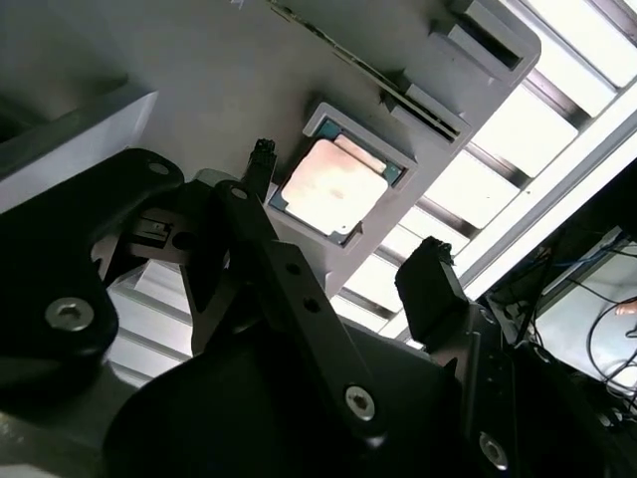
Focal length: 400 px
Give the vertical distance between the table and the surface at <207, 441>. About 16.6 cm.
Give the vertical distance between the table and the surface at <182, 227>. About 11.1 cm.
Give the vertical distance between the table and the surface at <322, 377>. About 15.5 cm.
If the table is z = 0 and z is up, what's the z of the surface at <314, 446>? About 16.3 cm.
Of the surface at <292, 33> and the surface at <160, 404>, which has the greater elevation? The surface at <160, 404>.
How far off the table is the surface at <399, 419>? About 15.6 cm.
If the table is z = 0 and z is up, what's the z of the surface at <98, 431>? About 16.6 cm.
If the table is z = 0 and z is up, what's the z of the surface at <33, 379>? About 16.2 cm.
